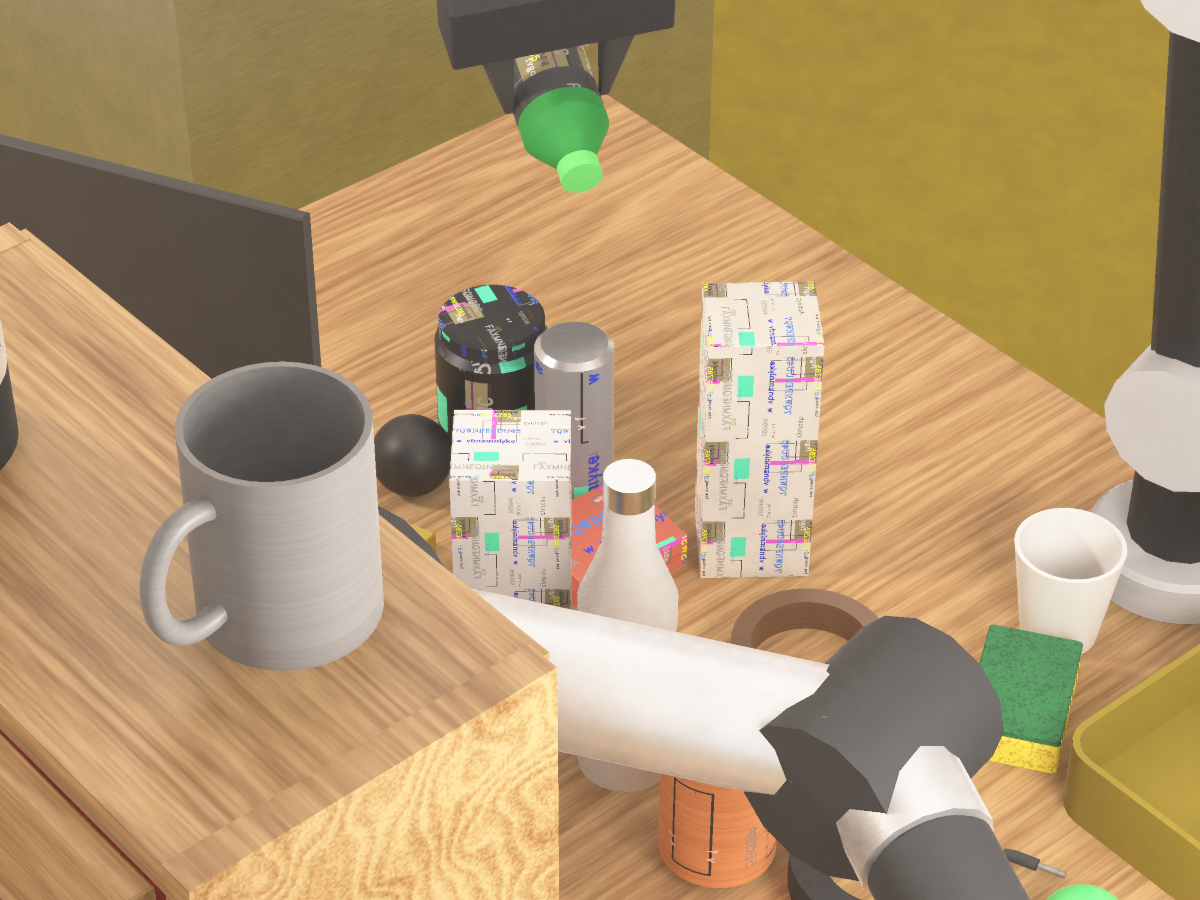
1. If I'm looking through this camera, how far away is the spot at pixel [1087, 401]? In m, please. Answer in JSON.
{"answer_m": 3.04}
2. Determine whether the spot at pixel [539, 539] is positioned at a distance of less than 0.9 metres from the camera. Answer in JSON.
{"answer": false}
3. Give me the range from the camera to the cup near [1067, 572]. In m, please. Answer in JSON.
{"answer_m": 1.88}
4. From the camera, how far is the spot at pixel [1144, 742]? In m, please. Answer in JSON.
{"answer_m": 1.80}
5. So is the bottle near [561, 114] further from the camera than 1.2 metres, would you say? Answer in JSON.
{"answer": true}
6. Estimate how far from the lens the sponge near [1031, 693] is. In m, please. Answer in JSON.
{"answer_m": 1.79}
